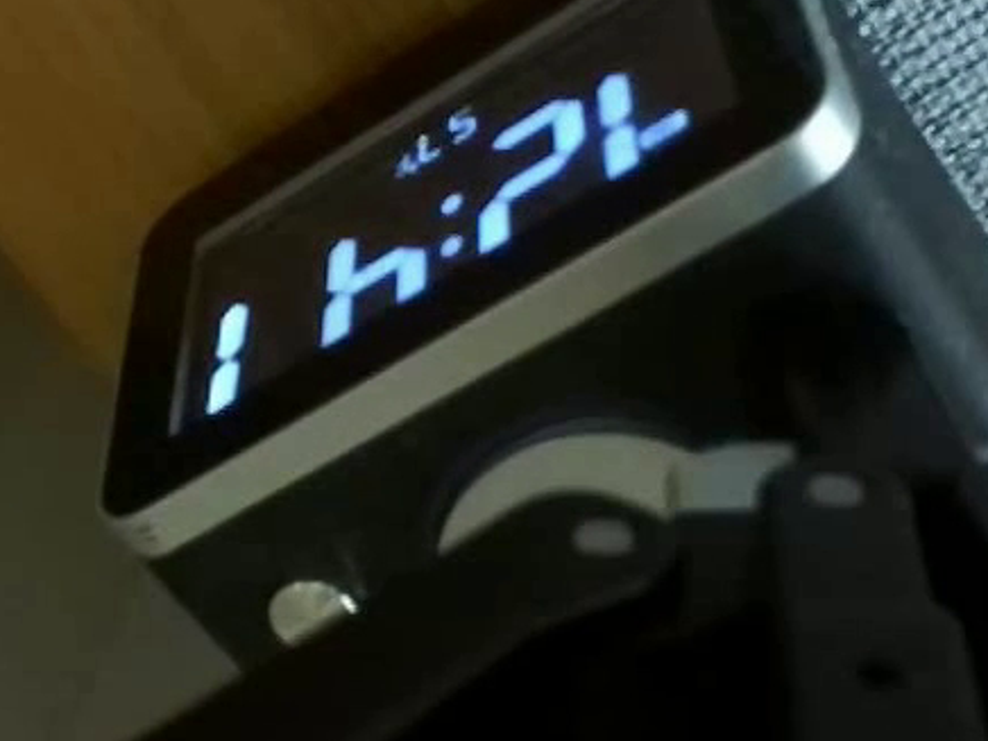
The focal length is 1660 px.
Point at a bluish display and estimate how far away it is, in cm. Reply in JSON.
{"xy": [576, 105], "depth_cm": 19.8}
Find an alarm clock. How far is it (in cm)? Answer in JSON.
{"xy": [465, 297], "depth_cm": 18.6}
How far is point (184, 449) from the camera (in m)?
0.20
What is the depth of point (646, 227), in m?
0.17
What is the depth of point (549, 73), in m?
0.21
